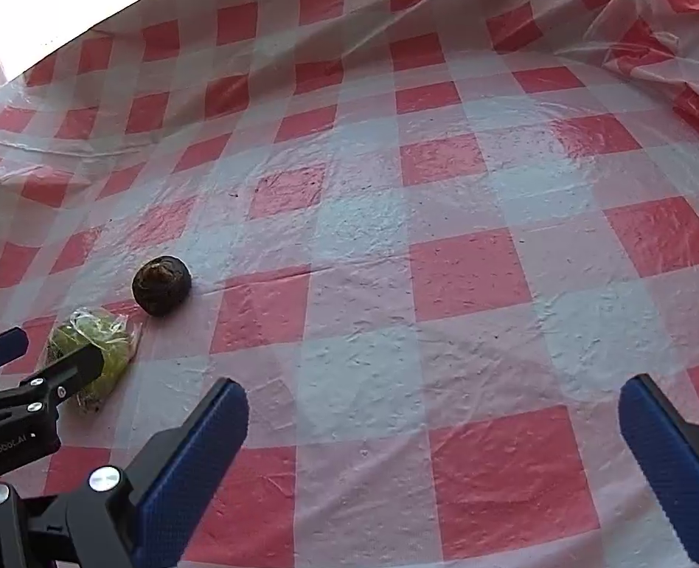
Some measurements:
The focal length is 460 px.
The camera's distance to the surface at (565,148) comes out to 278mm.
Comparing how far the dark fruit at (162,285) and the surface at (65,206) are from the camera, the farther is the surface at (65,206).
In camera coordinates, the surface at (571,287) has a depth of 202mm.
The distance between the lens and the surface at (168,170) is 432mm.
